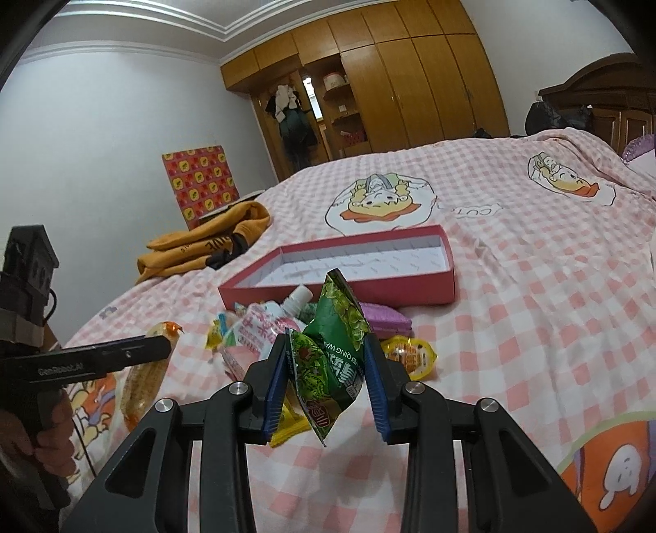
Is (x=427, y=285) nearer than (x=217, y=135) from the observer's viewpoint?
Yes

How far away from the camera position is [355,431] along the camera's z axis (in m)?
0.145

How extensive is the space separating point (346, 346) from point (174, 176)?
7.612 ft

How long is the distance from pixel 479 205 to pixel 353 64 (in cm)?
265.0

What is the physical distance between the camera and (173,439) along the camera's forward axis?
0.050m

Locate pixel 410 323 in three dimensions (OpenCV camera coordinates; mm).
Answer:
(66, 39, 194)

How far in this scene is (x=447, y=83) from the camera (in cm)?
187.7

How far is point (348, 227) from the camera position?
52.8 cm

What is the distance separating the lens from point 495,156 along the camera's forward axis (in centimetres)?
56.8

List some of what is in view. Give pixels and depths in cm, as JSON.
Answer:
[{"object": "crumpled green snack packet", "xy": [333, 353], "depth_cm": 10.5}]

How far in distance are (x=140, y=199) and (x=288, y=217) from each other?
158.0 centimetres

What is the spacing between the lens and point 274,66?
87.98 inches

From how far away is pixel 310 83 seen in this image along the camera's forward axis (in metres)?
2.668

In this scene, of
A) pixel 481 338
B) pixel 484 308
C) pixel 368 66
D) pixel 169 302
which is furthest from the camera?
pixel 368 66

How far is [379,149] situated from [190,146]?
197.1 centimetres

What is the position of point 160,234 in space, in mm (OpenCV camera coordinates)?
(-1320, -322, 1653)

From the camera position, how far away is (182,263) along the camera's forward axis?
621 millimetres

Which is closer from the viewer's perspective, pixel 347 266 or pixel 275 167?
pixel 347 266
